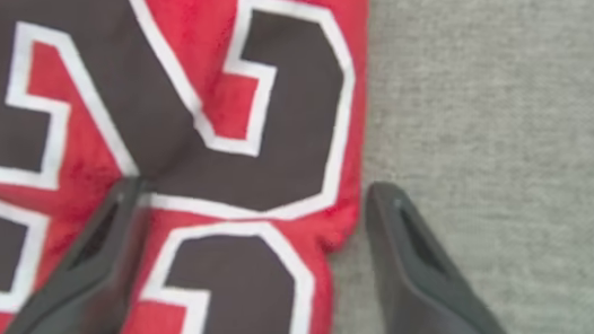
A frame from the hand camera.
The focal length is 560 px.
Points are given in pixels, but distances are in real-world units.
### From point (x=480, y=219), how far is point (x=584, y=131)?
About 26 mm

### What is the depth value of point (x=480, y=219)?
About 95 mm

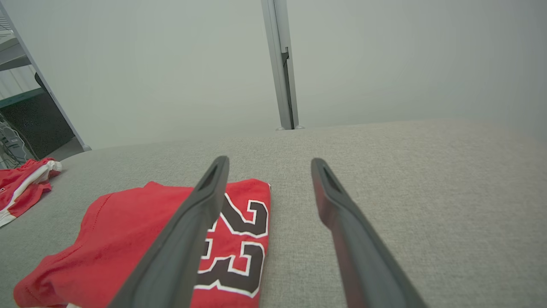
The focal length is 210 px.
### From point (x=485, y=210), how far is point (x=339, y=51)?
About 536 mm

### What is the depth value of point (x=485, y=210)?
About 197 mm

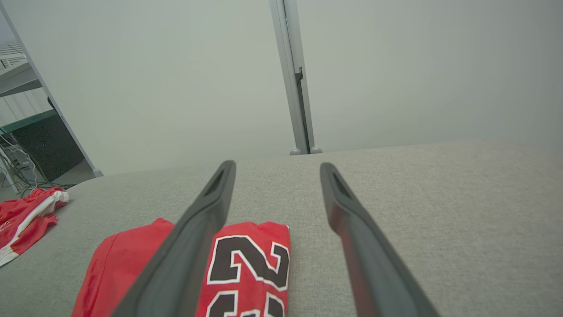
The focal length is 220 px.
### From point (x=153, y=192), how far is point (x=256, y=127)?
About 408 mm

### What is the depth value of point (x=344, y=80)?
About 617 mm

